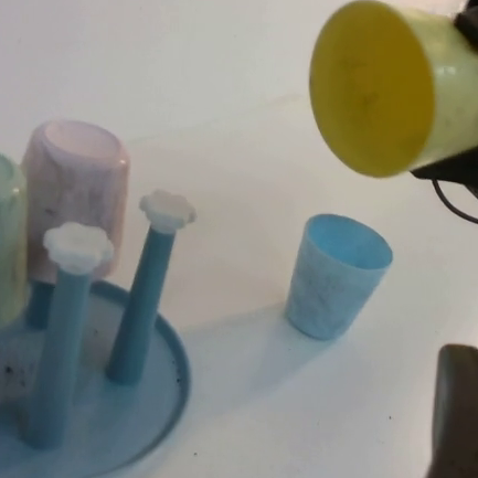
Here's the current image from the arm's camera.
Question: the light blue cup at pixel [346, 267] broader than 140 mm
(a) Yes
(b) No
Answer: b

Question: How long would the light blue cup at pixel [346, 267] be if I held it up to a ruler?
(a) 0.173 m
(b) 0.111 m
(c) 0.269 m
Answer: b

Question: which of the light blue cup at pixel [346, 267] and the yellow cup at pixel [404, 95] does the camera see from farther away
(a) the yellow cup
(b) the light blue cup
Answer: b

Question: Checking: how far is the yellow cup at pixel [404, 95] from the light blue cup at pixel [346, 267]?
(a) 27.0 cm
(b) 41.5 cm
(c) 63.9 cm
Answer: a

